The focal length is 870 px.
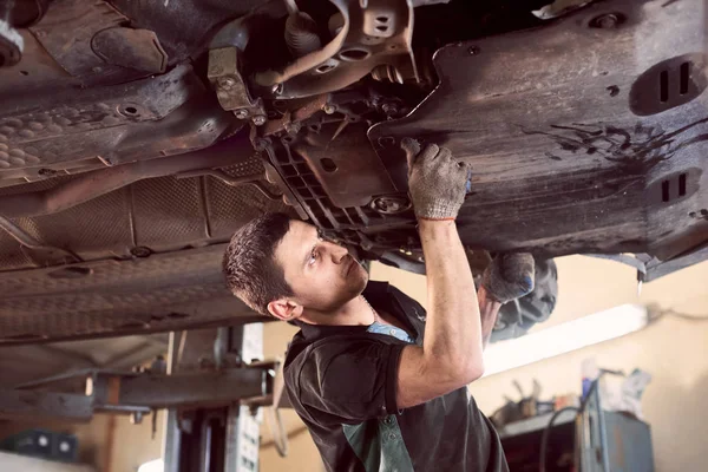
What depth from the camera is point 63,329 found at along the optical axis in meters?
2.85

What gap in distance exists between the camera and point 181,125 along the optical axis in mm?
1693

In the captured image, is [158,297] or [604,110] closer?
[604,110]

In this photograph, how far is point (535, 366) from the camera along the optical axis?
420cm

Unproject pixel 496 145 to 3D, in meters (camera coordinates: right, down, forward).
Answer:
(0.27, -0.17, 1.67)

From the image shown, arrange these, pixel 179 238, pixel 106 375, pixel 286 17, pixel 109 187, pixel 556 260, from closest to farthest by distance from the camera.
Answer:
1. pixel 286 17
2. pixel 109 187
3. pixel 179 238
4. pixel 106 375
5. pixel 556 260

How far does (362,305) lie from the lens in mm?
2035

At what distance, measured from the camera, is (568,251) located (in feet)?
6.83

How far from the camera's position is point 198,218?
2.33 meters

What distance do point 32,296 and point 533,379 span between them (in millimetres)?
2386

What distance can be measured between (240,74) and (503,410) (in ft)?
7.95

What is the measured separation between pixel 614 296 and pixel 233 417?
6.30 ft

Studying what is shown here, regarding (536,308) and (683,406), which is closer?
(536,308)

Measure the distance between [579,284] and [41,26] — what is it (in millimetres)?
3312

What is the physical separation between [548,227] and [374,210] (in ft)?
1.30

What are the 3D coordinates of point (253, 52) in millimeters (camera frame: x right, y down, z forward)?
(-186, -338, 1595)

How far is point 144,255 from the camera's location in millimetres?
2396

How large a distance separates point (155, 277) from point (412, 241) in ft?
2.82

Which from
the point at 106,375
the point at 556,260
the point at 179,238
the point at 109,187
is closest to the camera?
the point at 109,187

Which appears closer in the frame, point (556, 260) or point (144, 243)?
point (144, 243)

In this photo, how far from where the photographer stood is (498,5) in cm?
156

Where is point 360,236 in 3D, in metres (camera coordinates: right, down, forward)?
(0.02, 0.00, 2.04)

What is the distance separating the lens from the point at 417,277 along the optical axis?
16.8ft
